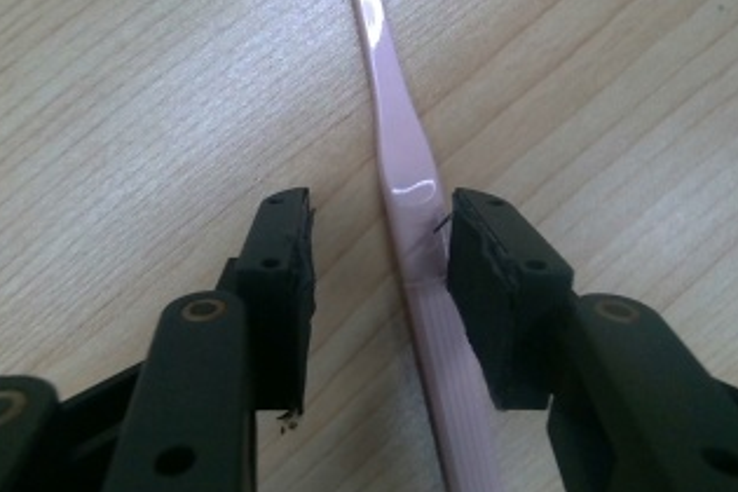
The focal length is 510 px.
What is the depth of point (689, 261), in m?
0.13
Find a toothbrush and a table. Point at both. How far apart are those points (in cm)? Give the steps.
Toothbrush: pixel (404, 169), depth ≈ 11.7 cm
Table: pixel (29, 99), depth ≈ 10.8 cm
Offset in the image plane ≈ 8.3 cm
Depth offset = 11.7 - 10.8 = 0.9 cm
Total distance = √(offset in the image plane² + depth offset²) = √(8.3² + 0.9²) = 8.3 cm
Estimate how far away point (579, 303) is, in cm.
7.2
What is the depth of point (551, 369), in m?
0.08
